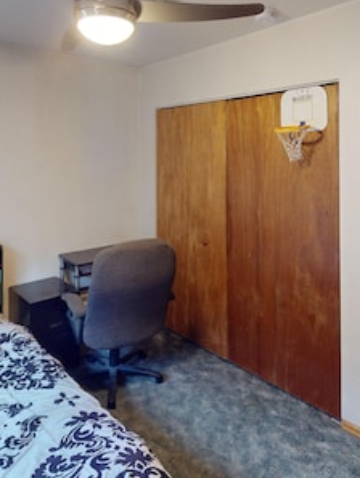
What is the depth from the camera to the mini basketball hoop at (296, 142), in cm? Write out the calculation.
Edge pixels: (274, 131), (322, 131)
Actual size across the view ≈ 29.4 cm
Size in the image = 322 - 274 = 48 px
Focal length ≈ 390 px
Distance = focal length × actual size / size in the image = 390 × 29.4 / 48 = 238.9 cm
